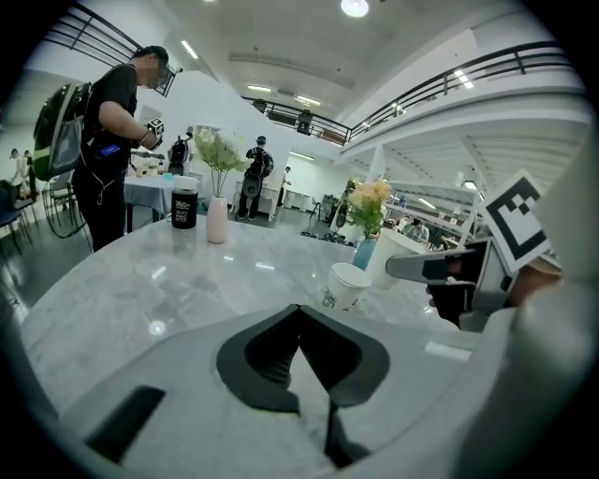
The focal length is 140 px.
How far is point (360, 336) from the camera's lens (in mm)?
61

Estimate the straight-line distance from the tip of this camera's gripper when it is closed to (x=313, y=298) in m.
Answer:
0.18

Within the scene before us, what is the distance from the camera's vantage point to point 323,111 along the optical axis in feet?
13.77

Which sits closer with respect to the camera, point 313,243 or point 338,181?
point 313,243

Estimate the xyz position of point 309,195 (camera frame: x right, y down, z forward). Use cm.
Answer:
(34.4, -146.1, 501.3)

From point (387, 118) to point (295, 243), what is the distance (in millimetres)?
4048

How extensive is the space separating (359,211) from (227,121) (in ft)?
12.28

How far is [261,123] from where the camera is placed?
2.73 m

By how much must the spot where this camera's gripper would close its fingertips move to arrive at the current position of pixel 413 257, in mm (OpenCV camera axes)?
(116, -30, 20)

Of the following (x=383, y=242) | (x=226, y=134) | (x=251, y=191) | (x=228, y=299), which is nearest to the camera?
(x=383, y=242)

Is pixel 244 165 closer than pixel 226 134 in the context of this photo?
No

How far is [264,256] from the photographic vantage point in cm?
37.7

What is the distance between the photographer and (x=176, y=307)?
0.16 metres

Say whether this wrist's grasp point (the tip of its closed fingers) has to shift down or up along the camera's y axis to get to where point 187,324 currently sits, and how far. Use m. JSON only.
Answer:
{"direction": "down", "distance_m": 0.067}

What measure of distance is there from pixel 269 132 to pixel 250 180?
4.660ft

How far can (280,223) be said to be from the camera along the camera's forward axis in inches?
129.85

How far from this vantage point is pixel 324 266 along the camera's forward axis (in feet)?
1.40

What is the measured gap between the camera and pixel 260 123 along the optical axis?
2.73 metres

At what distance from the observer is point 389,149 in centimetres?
254.7

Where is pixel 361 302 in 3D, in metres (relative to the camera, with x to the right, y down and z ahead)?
(0.146, 0.158, 0.301)

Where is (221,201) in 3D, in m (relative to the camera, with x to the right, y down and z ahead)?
(-0.204, -0.090, 0.335)

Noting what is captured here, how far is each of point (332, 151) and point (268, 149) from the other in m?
2.44

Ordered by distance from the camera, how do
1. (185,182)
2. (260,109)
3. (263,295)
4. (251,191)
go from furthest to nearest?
(260,109) → (251,191) → (185,182) → (263,295)

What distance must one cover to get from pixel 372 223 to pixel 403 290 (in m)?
0.27

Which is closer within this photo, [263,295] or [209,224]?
[263,295]

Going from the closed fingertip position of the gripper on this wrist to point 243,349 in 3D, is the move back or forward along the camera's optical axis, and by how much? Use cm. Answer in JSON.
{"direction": "back", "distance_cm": 5.8}

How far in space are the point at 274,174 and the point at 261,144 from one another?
2.619ft
